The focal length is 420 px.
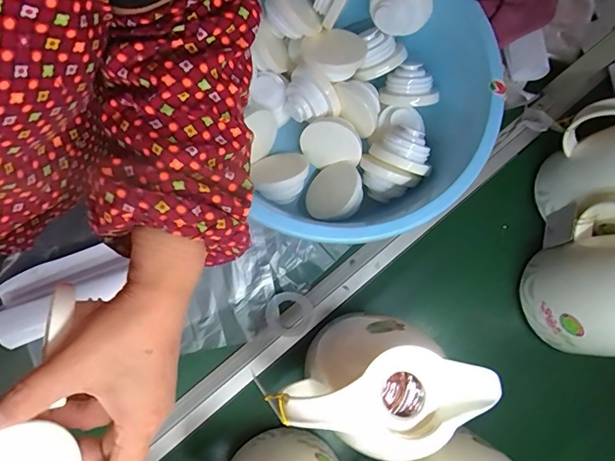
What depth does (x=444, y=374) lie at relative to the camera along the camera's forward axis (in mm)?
373

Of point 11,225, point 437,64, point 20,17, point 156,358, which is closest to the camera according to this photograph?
point 20,17

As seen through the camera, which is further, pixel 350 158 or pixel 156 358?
pixel 350 158

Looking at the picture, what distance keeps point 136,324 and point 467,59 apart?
1.492ft

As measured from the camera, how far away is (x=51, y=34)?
0.758 feet

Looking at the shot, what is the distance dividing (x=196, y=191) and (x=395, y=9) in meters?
0.364

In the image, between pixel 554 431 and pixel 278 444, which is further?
pixel 554 431

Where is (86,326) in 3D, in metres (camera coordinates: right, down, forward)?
(-0.133, 0.058, 0.254)

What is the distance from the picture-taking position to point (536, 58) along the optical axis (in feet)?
1.803

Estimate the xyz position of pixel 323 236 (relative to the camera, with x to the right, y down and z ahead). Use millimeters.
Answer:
(17, 6, 452)

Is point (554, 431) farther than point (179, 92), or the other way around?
point (554, 431)

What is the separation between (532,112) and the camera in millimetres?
562

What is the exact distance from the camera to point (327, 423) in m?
0.356

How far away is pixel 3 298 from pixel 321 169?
1.431ft

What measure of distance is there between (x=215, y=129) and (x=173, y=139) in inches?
1.19

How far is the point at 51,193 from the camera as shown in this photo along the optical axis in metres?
0.342

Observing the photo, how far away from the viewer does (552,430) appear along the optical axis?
0.604 metres

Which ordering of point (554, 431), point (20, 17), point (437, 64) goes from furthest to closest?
1. point (554, 431)
2. point (437, 64)
3. point (20, 17)

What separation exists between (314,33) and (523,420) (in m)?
0.615

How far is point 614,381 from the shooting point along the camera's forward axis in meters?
0.543

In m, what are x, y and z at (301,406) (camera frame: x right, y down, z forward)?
(-0.005, 0.155, 0.372)

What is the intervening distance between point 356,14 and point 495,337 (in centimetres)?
49.4

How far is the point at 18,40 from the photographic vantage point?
0.719ft
